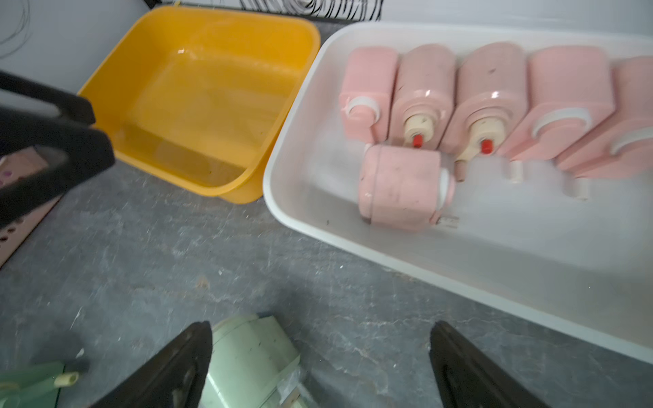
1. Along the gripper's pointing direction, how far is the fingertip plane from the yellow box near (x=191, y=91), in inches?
around 14.8 in
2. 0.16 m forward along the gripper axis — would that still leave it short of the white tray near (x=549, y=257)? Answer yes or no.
no
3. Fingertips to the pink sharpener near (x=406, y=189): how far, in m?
around 0.129 m
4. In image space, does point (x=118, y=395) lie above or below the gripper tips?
below
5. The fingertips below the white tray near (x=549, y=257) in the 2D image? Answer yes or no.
yes
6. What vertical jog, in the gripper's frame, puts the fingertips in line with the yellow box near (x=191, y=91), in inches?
2.9 in up
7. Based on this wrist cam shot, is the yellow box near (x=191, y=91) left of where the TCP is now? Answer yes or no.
yes
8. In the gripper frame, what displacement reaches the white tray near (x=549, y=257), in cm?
21.6 cm to the right, 5.1 cm down and 11.0 cm forward
